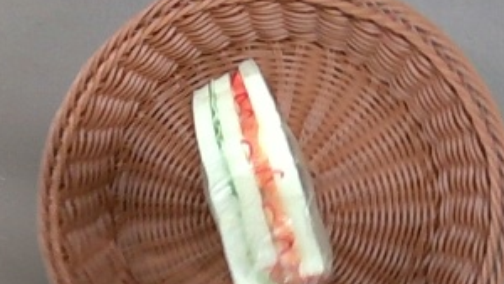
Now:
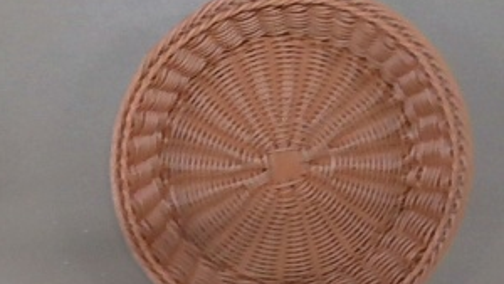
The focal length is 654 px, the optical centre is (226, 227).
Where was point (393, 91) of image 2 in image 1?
[437, 179]
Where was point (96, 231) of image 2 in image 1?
[14, 184]
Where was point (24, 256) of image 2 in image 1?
out of view
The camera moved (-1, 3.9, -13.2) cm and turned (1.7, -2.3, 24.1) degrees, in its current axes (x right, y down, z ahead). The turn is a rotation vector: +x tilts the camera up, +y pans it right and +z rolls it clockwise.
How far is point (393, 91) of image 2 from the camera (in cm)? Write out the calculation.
Match in image 1: (437, 179)
Lens distortion: small
With the camera's turn undone = (437, 179) rotated by (-1.7, 2.3, -24.1) degrees = (430, 109)
Disparity in x = 430 - 393 = 37 px
Pixels from centre = 430 - 226 = 204 px
Depth = (focal length × move right - pixels from centre × move ahead) / disparity = (654 × (-1) - 204 × (-13.2)) / 37 = (-654 - (-2692.8)) / 37 = 2038.8 / 37 = 55.1 cm
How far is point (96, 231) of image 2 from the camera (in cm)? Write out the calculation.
Match in image 1: (14, 184)
Lens distortion: small
With the camera's turn undone = (14, 184) rotated by (-1.7, 2.3, -24.1) degrees = (47, 287)
Disparity in y = 287 - 231 = 56 px
Pixels from centre = 287 - 227 = 60 px
Depth = (focal length × move down - pixels from centre × move ahead) / disparity = (654 × 3.9 - 60 × (-13.2)) / 56 = (2550.6 - (-792)) / 56 = 3342.6 / 56 = 59.7 cm
